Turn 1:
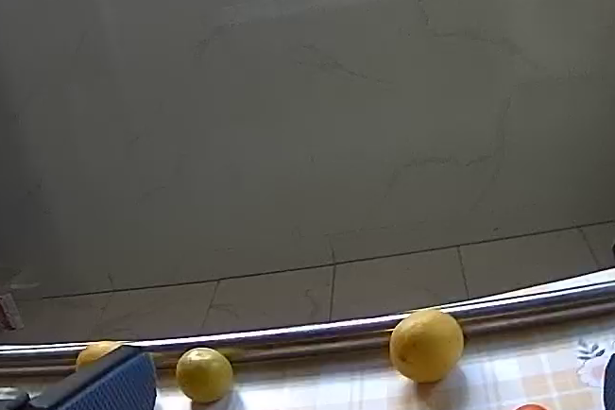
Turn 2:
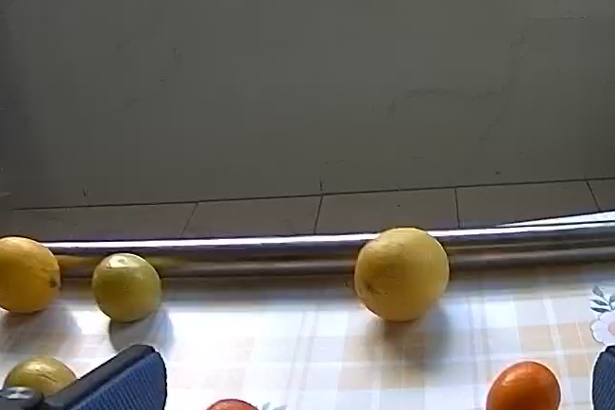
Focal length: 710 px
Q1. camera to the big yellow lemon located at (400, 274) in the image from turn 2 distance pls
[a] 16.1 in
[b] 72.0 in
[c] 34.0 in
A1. a

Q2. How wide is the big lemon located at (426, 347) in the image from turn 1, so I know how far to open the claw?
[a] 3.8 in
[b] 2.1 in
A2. b

